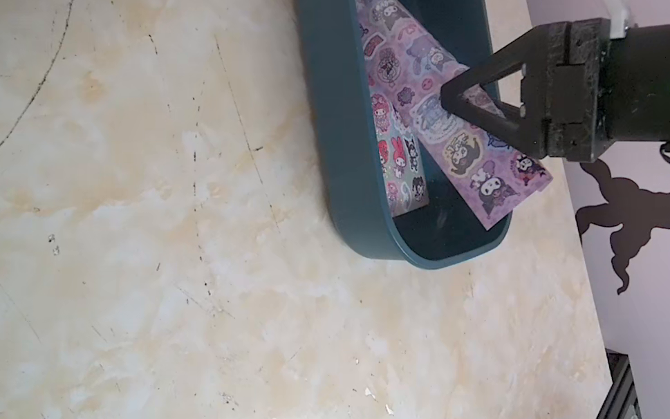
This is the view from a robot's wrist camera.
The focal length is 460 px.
| which farther the box wall seen at (318, 68) or the point at (578, 108) | The box wall seen at (318, 68). |
| 3D dist the box wall seen at (318, 68) to the point at (19, 402) | 23.0 centimetres. |
| the point at (229, 72) vs the point at (19, 402) closest | The point at (19, 402). |
| estimated depth of the point at (58, 97) | 22.8 centimetres. |
| closer to camera (the point at (437, 397) vs the point at (4, 368)) | The point at (4, 368). |
